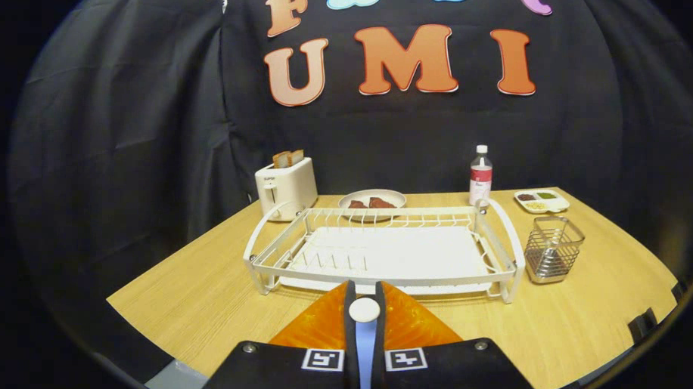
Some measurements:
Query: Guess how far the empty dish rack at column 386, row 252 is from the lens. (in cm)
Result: 45.3 cm.
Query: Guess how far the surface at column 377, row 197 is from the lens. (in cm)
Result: 75.3 cm.
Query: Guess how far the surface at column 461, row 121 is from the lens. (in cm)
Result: 72.8 cm.
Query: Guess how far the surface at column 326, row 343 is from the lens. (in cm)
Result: 8.2 cm.
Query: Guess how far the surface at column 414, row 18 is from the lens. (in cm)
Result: 63.4 cm.
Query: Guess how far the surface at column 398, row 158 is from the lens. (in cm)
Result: 84.2 cm.
